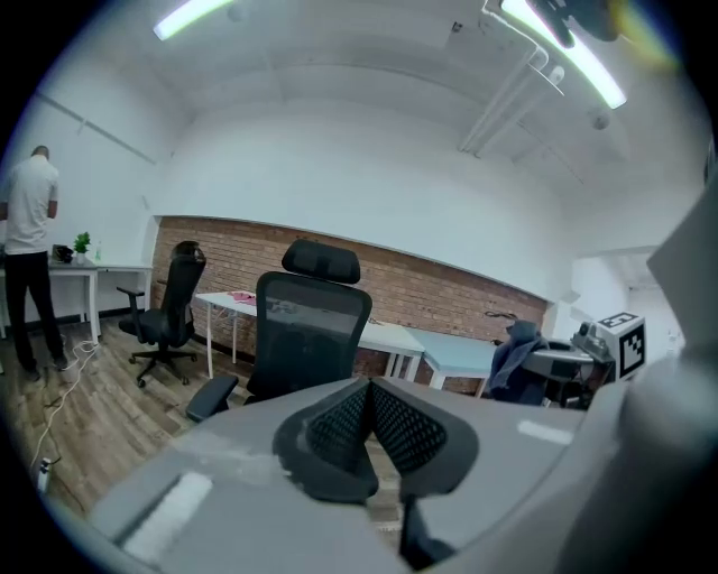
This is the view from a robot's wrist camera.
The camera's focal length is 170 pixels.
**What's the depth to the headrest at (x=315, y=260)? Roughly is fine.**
about 72 centimetres

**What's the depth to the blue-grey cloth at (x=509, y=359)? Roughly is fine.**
about 17 centimetres

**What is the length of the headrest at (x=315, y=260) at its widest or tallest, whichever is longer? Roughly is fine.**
about 33 centimetres

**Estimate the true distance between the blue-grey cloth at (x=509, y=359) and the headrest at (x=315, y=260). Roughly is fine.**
about 72 centimetres

